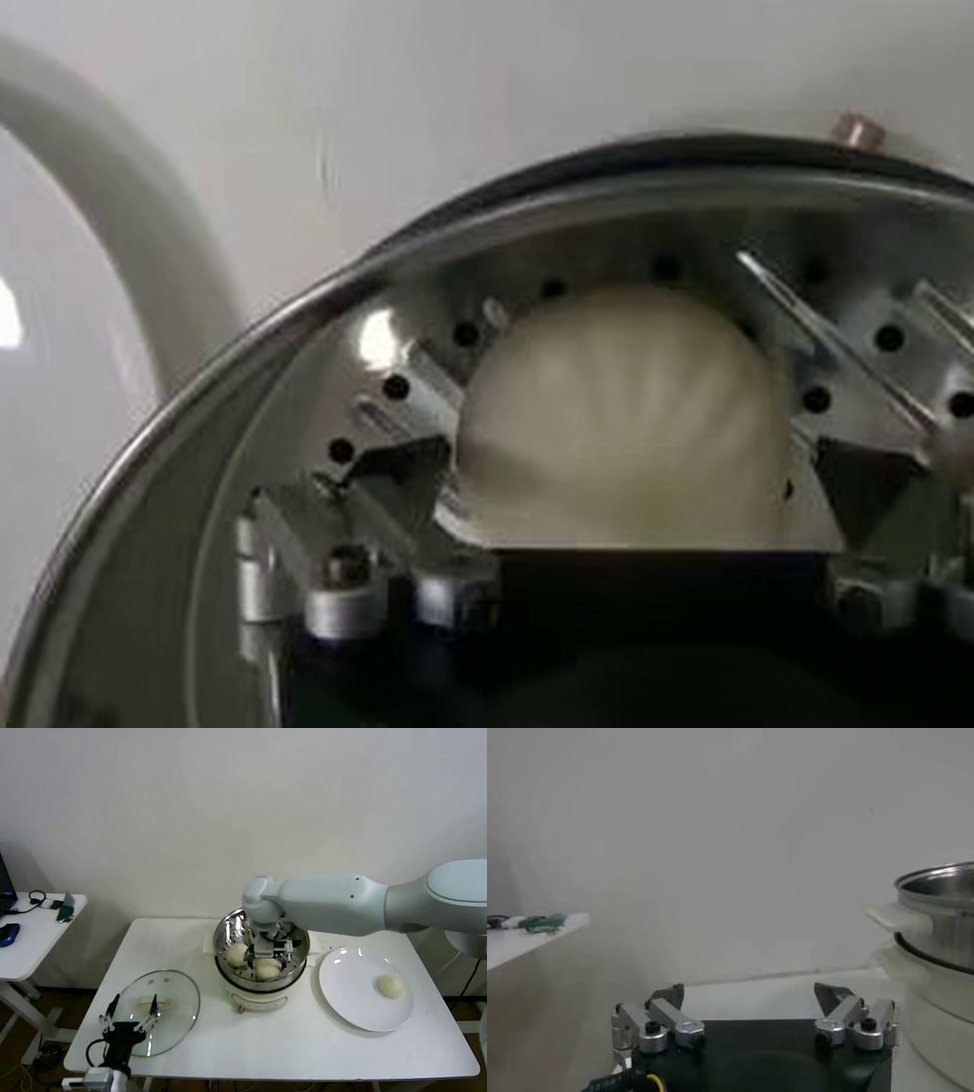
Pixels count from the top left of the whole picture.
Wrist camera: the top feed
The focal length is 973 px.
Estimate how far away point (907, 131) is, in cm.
37.0
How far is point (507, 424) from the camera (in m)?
0.23
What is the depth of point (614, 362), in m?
0.23
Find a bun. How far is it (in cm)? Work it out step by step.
Location: (617, 413)
Edge pixels: (462, 417), (789, 417)
Size in the image = 789 - 462 = 327 px
Physical size ~ 7.9 cm
Depth = focal length * physical size / size in the image = 973 * 7.9 / 327 = 23.5 cm
